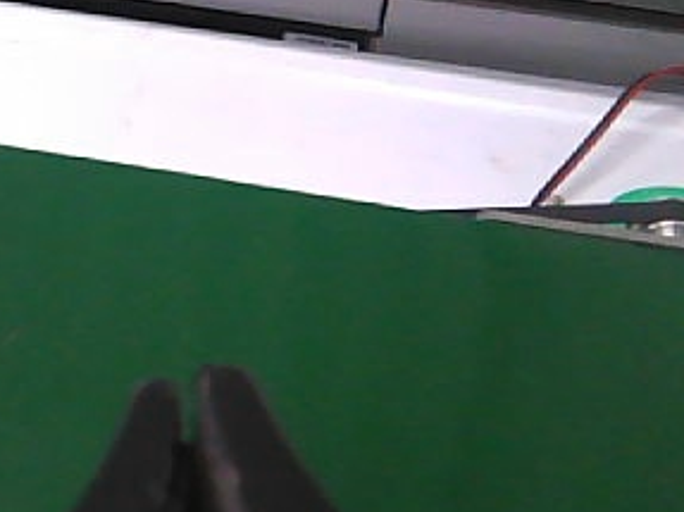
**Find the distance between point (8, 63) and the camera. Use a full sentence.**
Seen from the camera, point (8, 63) lies at a depth of 22.0 in.

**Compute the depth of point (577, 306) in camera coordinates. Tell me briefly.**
Looking through the camera, point (577, 306) is about 15.6 in away.

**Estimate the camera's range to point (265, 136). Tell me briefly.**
Along the camera's viewing axis, point (265, 136) is 21.4 in out.

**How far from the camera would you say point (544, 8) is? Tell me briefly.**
The photo places point (544, 8) at a depth of 23.0 in.

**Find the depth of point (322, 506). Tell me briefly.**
The photo places point (322, 506) at a depth of 3.5 in.

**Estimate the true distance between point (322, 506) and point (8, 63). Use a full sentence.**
Measured in 3D, the distance from point (322, 506) to point (8, 63) is 20.0 in.

